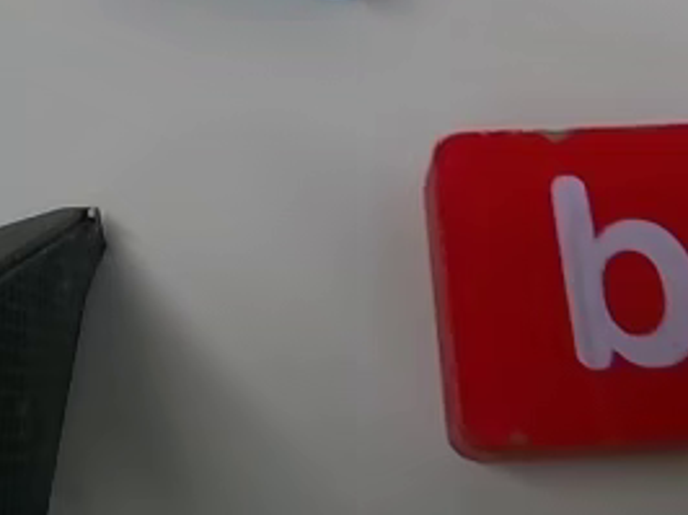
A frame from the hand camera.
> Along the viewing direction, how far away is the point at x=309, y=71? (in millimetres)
113
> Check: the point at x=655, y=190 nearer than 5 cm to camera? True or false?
false
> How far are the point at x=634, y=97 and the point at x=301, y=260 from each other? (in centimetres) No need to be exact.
4
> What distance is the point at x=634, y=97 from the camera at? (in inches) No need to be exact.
5
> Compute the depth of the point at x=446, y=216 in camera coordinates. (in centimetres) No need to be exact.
10
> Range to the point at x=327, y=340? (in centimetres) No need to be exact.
10
